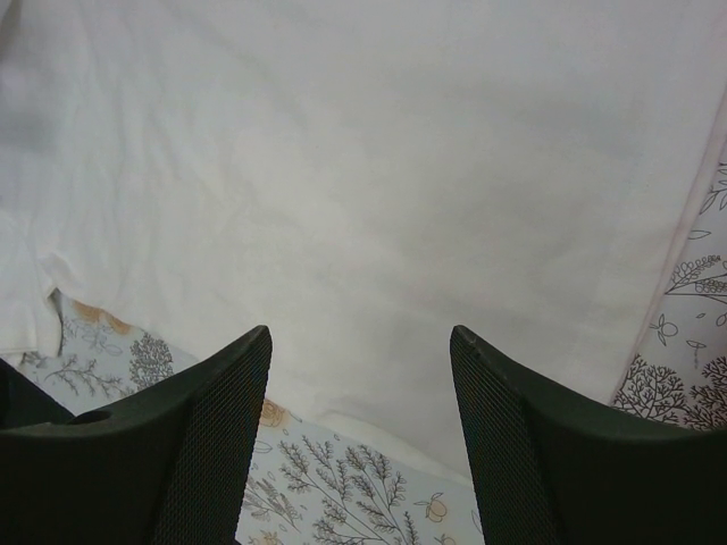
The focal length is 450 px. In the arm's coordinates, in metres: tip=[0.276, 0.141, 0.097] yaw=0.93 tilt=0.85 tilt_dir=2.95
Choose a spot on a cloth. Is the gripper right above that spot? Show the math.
Cloth: pixel (361, 178)
Spot straight below the gripper: (437, 296)
Error right in the image ~ -0.041 m
Error up in the image ~ 0.059 m
Image right, in the arm's axes = (cos(yaw), sin(yaw)) = (cos(0.93), sin(0.93)) = (0.598, 0.802)
Image up, in the arm's axes = (-sin(yaw), cos(yaw)) = (-0.802, 0.598)
Move = error right * image right + error up * image up = -0.041 * (0.598, 0.802) + 0.059 * (-0.802, 0.598) = (-0.072, 0.002) m
New position = tip + move = (0.276, 0.141) + (-0.072, 0.002) = (0.204, 0.143) m
Distance to move = sqrt((-0.072)**2 + 0.002**2) = 0.072 m
Lined up (within 0.02 m)? 0.072 >= 0.02, so no
